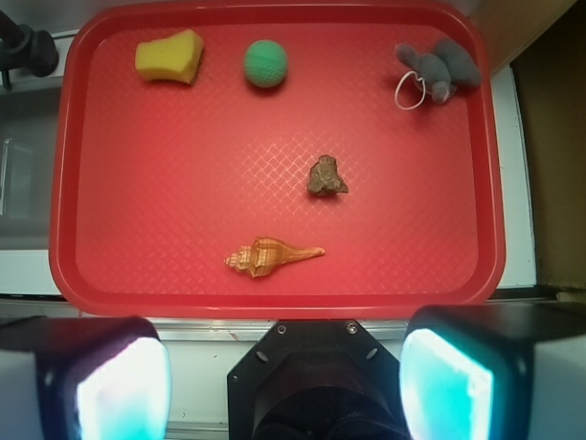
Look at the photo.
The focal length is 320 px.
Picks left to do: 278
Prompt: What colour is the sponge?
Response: Yellow

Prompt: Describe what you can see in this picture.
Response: A robot gripper is above a red tray holding a yellow sponge, a round ball, a grey toy mouse, a small brown lump and a spiral seashell.

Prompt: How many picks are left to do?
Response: There are 278 picks left to do.

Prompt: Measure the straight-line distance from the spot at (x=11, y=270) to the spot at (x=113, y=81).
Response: 0.224 m

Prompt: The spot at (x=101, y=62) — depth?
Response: 0.303 m

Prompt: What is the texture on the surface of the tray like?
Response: The tray has a fine raised criss-cross pattern on its surface.

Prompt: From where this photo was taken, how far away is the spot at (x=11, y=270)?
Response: 0.293 m

